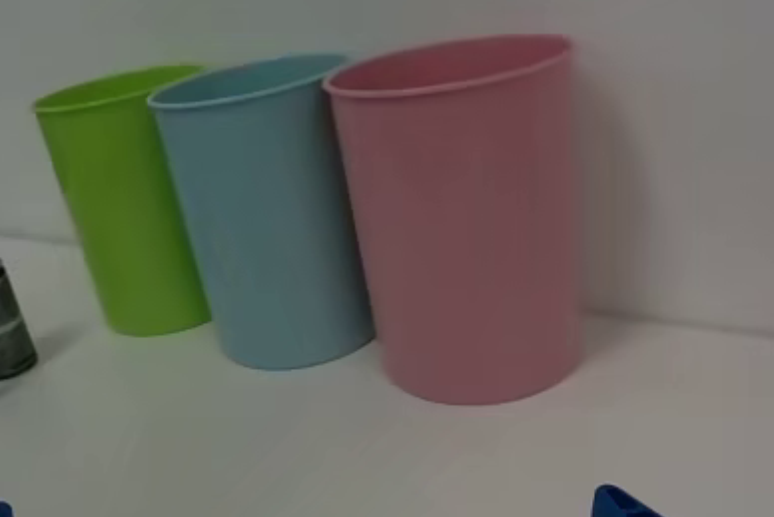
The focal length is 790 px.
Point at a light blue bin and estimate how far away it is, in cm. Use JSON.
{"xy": [258, 176], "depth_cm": 53.1}
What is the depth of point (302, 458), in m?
0.51
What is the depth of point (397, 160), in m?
0.45
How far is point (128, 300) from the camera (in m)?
0.70
